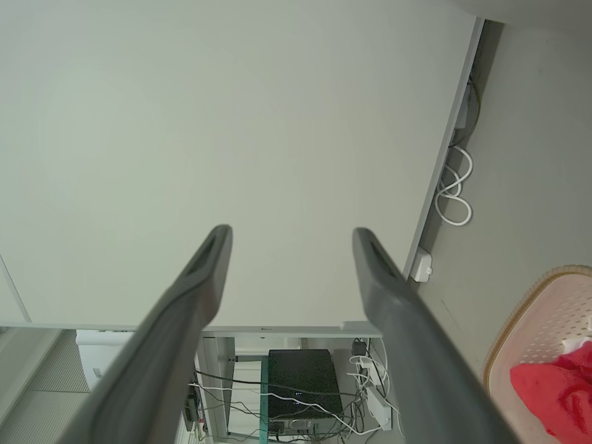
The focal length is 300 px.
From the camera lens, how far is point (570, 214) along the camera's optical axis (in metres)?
0.48

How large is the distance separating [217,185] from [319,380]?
74.16 inches

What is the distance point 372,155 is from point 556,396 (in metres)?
0.55

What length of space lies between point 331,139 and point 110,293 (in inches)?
30.84

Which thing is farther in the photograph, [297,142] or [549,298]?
[297,142]

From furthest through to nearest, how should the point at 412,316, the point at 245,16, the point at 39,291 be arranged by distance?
the point at 39,291 → the point at 245,16 → the point at 412,316

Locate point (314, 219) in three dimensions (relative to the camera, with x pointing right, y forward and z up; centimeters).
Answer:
(4.8, 81.3, 0.7)

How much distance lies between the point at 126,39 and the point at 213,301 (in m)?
0.69

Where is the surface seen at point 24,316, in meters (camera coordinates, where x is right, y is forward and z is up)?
(-0.867, 0.920, -0.301)

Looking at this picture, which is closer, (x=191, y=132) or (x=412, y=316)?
(x=412, y=316)

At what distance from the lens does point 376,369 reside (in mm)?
1287

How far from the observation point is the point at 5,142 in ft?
2.12

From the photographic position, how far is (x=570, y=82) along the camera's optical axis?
0.48m

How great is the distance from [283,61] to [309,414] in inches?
76.24

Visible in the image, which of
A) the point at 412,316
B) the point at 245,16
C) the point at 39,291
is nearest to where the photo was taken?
the point at 412,316

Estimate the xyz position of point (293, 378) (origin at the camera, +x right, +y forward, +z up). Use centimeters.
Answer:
(-2.1, 212.1, -111.1)

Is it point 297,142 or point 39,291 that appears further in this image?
point 39,291

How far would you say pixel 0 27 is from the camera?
0.54m

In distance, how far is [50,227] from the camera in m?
0.76

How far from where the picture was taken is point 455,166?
0.81 metres

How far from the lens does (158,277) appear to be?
34.24 inches

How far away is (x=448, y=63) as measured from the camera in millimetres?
644

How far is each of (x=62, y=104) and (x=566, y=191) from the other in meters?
0.99
